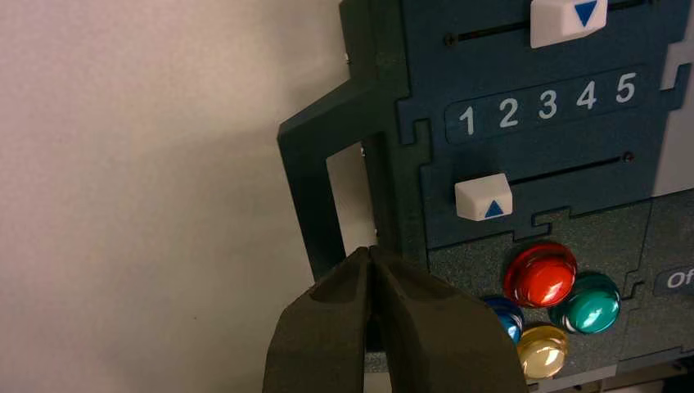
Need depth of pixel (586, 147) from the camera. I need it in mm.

135 millimeters

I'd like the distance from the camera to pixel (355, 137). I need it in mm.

123 millimeters

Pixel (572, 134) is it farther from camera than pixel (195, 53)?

no

